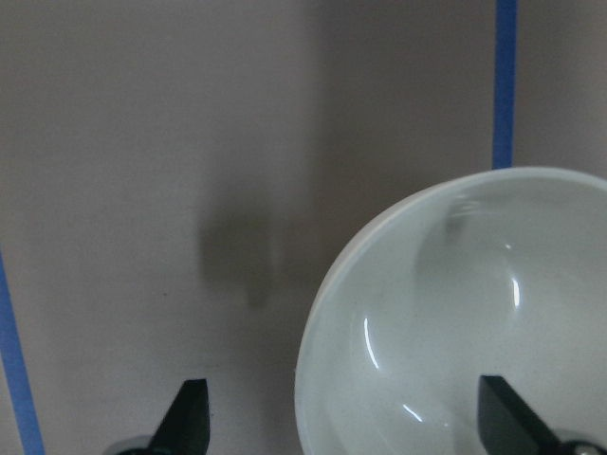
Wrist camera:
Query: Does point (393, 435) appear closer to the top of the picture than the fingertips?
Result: no
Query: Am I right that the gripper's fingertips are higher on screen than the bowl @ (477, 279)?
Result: no
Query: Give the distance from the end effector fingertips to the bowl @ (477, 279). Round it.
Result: 0.09 m
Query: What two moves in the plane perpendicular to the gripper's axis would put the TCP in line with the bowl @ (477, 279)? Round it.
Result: right 0.07 m and up 0.03 m
